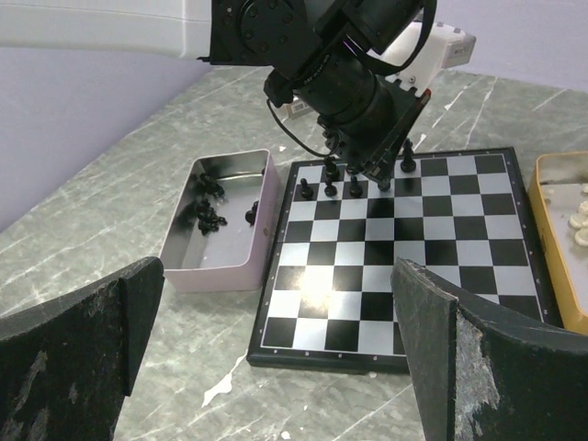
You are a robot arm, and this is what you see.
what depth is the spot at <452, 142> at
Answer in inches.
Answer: 21.1 in
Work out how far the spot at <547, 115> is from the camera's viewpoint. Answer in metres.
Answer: 0.526 m
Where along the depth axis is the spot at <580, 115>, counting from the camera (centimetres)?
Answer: 51.3 cm
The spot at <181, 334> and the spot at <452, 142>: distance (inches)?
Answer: 16.6 in
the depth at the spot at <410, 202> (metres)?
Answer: 0.466 m
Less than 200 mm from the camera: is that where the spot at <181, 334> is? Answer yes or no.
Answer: No
